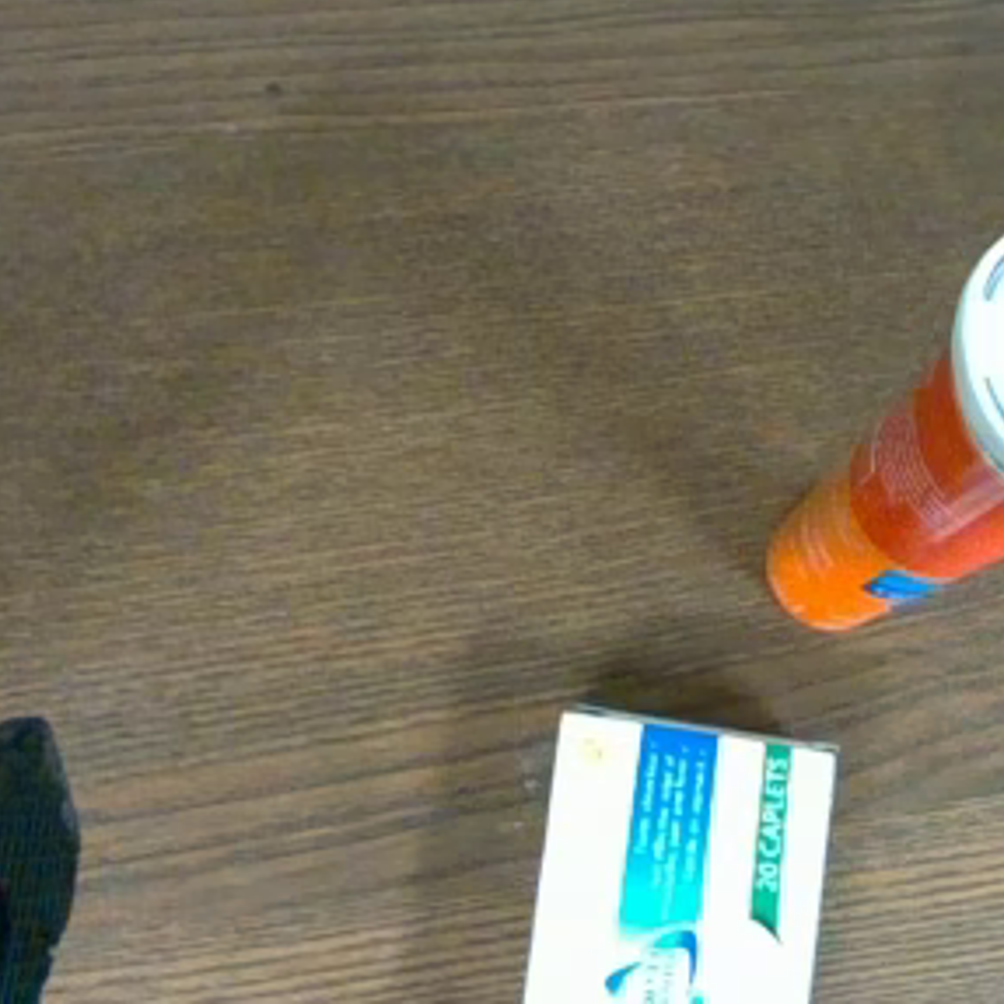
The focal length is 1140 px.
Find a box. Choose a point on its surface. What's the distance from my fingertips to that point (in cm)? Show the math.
Where the fingertips would meet: at (618, 780), depth ≈ 9.5 cm
Box: at (683, 858), depth ≈ 19.9 cm
Ahead = object depth - fingertip depth = 19.9 - 9.5 = 10.4 cm
Right of the fingertips ≈ 1.0 cm
Down from the fingertips ≈ 5.1 cm
Distance = √(ahead² + right² + down²) = √(10.4² + 1.0² + 5.1²) = 11.6 cm
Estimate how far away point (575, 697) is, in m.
0.234
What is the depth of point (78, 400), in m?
0.250
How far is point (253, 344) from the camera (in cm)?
25.6
